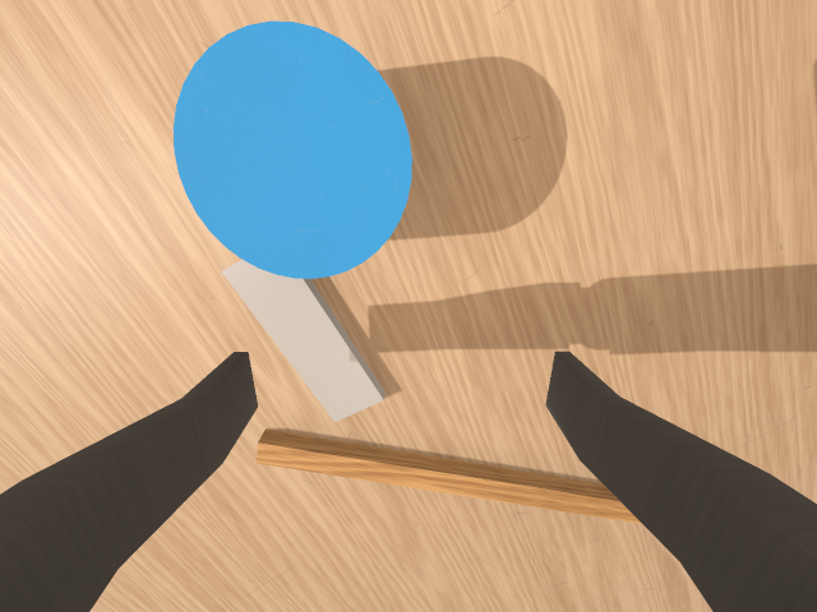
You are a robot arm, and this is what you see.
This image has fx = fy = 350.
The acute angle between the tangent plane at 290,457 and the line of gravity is 90 deg.
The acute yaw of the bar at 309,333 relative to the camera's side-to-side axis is 62 deg.
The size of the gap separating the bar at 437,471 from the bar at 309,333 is 1.5 cm.
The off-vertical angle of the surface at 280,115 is 90 deg.
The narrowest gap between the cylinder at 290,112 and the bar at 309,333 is 0.5 cm.
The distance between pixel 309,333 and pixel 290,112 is 7.4 cm.
